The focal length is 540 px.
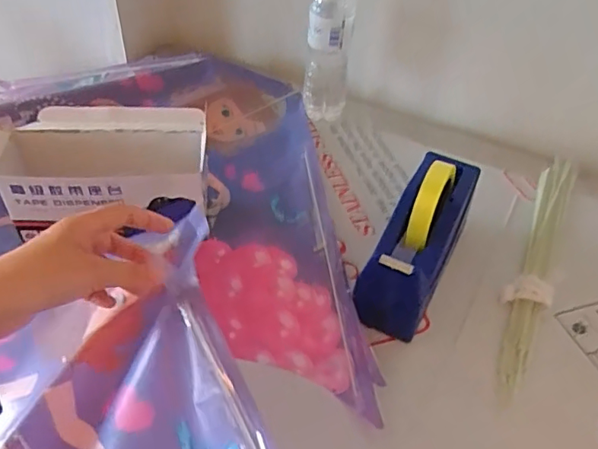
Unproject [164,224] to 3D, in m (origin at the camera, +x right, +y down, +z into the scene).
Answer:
(-0.110, 0.000, 0.444)

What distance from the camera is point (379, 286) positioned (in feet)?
1.727

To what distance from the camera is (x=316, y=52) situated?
2.511 feet

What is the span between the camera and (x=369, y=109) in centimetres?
87.3

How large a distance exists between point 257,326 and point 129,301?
0.147 m

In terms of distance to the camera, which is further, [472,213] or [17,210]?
[472,213]

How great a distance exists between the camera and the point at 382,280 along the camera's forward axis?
521mm

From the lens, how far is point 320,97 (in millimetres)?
817

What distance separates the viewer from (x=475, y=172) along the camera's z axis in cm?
61.7

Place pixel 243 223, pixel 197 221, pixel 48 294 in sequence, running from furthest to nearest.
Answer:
pixel 243 223 → pixel 197 221 → pixel 48 294

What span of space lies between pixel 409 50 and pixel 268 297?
1.500 feet

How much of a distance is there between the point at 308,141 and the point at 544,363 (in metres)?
0.425

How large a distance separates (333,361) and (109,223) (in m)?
0.251

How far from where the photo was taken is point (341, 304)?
22.11 inches

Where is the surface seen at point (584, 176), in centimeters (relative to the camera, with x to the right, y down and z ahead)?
(40.3, -6.8, 76.8)

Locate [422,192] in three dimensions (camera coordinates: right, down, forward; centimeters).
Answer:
(12.4, -3.2, 54.5)

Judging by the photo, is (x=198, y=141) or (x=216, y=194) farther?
(x=216, y=194)

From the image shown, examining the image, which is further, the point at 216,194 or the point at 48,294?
the point at 216,194

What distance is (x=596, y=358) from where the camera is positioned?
0.557 m

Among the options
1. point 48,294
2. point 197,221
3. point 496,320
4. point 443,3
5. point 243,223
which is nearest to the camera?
point 48,294

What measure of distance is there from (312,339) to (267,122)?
0.381 metres

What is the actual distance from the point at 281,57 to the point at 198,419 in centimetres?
101.4

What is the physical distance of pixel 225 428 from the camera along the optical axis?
372 mm
